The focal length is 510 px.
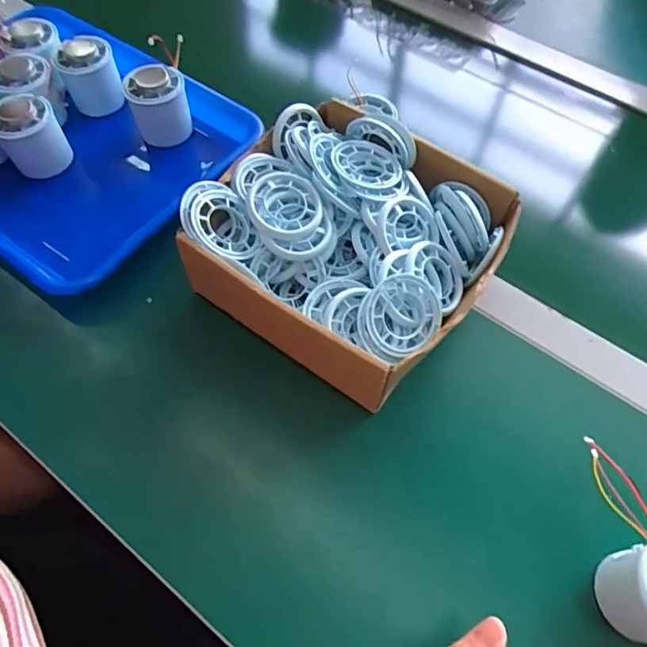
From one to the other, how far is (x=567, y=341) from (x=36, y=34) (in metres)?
0.557

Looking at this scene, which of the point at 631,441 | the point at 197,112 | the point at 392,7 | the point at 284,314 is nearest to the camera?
the point at 284,314

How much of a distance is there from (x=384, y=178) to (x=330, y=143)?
51 mm

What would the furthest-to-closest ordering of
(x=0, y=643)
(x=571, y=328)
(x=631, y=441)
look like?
(x=571, y=328)
(x=631, y=441)
(x=0, y=643)

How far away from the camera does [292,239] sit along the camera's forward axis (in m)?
0.373

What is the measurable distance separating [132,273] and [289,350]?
0.144 metres

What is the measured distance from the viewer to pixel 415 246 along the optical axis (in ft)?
1.232

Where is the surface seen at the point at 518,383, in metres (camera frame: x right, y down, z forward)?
(0.155, 0.047, 0.403)

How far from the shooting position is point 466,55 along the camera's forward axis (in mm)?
686

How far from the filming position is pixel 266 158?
414 mm

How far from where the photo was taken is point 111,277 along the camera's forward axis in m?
0.413

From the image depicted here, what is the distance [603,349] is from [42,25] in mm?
585

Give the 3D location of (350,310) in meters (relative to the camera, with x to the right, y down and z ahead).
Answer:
(0.020, -0.009, 0.368)

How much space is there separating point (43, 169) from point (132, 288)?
15.8cm

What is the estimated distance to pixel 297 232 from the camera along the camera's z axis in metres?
0.374

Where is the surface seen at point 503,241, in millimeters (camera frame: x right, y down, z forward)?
(135, -62, 382)

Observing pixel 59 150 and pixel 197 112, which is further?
pixel 197 112

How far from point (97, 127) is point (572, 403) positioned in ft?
1.676

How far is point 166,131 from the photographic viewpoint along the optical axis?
48.5cm

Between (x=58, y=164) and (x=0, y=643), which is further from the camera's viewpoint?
(x=58, y=164)

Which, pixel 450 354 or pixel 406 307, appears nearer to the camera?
pixel 406 307

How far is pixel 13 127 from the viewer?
0.429 meters

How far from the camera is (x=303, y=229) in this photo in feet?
1.232
